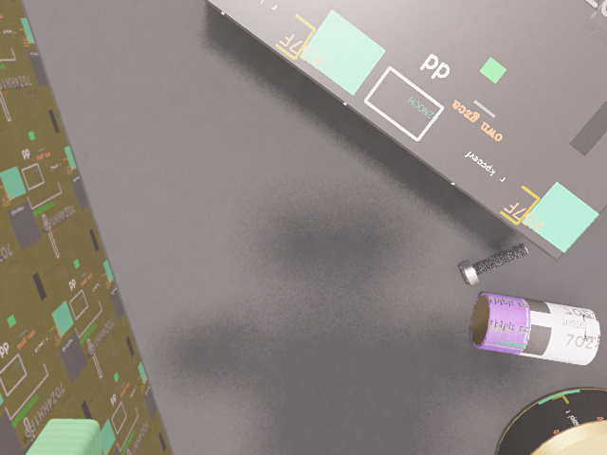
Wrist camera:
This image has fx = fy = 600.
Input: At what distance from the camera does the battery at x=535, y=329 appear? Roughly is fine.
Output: Looking through the camera, the battery at x=535, y=329 is about 10 in away.
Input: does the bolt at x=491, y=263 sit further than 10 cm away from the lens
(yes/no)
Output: yes
